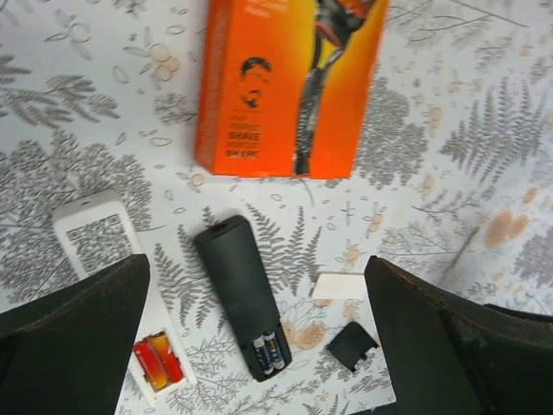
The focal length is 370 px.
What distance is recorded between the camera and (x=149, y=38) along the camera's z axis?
0.603 ft

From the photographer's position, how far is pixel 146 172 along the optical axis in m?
0.206

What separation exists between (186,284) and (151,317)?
3.4cm

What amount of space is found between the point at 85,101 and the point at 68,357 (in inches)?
5.31

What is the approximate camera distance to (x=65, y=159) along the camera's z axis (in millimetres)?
183

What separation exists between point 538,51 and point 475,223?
0.541 feet

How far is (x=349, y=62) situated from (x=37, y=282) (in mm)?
216

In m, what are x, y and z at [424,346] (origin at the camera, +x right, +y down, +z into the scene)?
(0.039, 0.037, 0.098)

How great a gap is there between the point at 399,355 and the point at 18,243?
0.613 ft

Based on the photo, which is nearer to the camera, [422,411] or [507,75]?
[422,411]

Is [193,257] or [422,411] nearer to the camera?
[422,411]

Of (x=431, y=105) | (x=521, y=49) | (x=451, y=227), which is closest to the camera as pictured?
(x=431, y=105)

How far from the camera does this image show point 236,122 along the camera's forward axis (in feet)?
0.645

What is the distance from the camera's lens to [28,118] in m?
0.169

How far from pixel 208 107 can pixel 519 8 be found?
277 mm

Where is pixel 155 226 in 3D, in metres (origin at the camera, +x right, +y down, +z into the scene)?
(-0.072, 0.011, 0.219)

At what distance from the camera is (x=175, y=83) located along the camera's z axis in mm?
197

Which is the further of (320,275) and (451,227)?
(451,227)

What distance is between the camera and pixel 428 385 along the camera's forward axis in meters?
0.096

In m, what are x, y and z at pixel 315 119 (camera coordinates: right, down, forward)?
(0.023, -0.052, 0.224)

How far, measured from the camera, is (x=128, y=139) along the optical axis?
7.68 inches

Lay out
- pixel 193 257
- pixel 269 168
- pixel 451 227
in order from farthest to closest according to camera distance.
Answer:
pixel 451 227 → pixel 193 257 → pixel 269 168

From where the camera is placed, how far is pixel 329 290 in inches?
12.37
